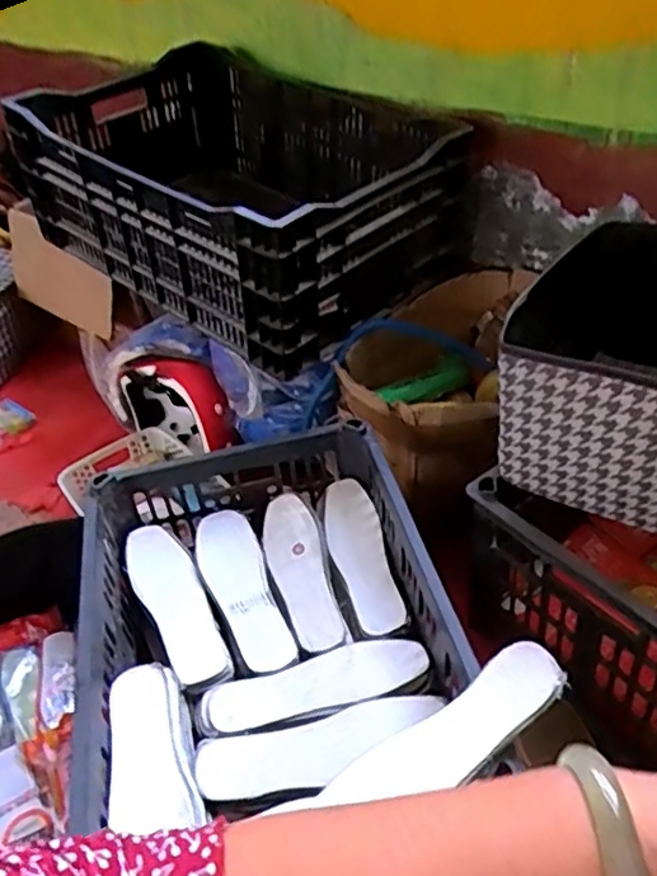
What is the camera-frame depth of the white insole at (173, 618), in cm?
81.4
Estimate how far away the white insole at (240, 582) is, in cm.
82.1
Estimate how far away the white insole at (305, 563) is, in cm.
83.8
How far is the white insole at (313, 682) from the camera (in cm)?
73.1
